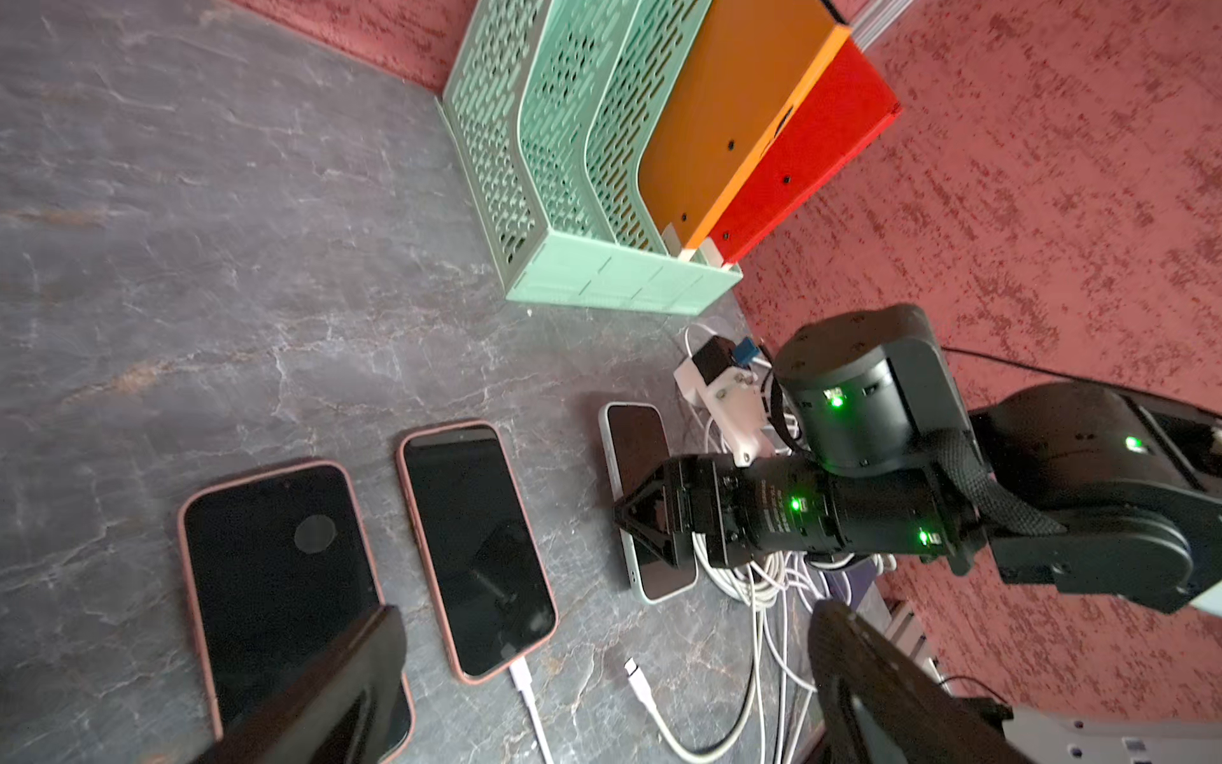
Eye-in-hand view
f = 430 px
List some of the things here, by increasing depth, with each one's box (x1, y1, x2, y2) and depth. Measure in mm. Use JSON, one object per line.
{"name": "smartphone", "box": [178, 461, 414, 761], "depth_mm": 222}
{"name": "white charging cable", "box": [509, 656, 553, 764], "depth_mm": 269}
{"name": "smartphone", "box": [397, 421, 558, 684], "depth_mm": 279}
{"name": "orange folder", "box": [638, 0, 850, 249], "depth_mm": 386}
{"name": "red folder", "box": [710, 41, 902, 264], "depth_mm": 425}
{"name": "mint green file organizer", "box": [442, 0, 741, 315], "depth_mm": 481}

